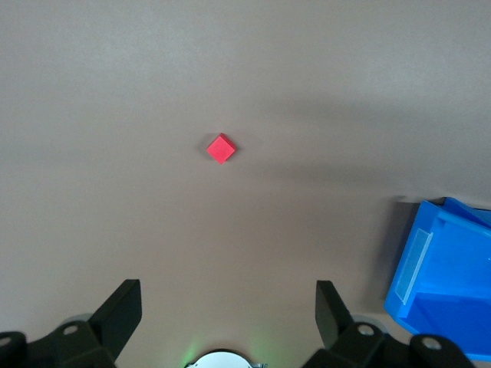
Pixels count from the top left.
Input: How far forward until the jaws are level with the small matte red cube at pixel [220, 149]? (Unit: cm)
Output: ~35.0 cm
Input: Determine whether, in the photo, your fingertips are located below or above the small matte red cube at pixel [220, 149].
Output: below
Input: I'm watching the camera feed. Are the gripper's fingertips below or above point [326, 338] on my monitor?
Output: above
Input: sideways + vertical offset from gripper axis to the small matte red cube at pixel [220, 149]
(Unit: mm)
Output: left by 37 mm and up by 95 mm
